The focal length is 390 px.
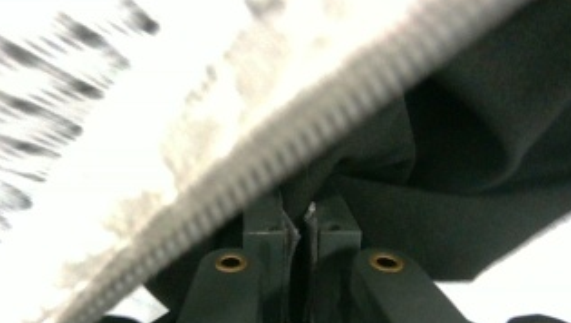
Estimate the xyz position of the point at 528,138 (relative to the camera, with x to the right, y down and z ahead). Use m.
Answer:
(0.060, -0.006, 0.104)

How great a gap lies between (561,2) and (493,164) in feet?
0.138

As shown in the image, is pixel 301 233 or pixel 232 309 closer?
pixel 232 309

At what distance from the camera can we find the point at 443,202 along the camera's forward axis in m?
0.118

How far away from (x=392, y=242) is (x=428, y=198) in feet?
0.054

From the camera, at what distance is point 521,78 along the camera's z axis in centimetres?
10.2

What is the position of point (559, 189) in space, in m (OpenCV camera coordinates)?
(0.081, 0.008, 0.123)

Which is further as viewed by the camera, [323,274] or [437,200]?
[437,200]

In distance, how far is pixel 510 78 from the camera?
102 millimetres

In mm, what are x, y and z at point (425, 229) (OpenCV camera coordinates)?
(40, 20, 118)

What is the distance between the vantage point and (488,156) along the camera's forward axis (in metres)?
0.114

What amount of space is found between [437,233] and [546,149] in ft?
0.128

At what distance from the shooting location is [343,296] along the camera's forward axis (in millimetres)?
78

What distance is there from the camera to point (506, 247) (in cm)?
12.4

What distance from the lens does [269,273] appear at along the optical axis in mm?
80

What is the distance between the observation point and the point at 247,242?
7.8 cm

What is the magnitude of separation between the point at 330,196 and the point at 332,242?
18mm

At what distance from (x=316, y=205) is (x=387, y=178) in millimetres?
37

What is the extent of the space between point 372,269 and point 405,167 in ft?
0.198

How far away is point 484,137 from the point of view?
114mm
